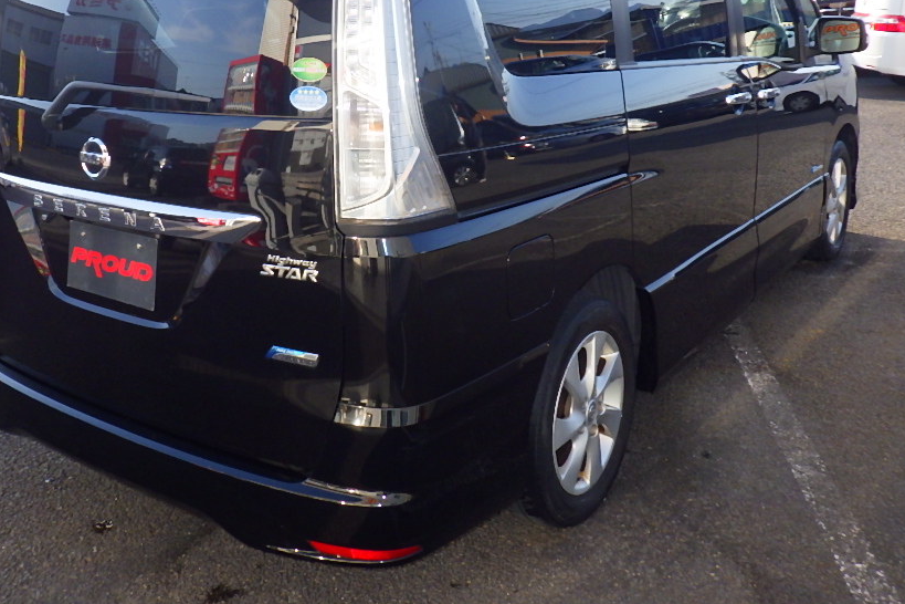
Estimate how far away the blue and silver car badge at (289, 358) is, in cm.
183.5
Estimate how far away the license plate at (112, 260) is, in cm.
215.5
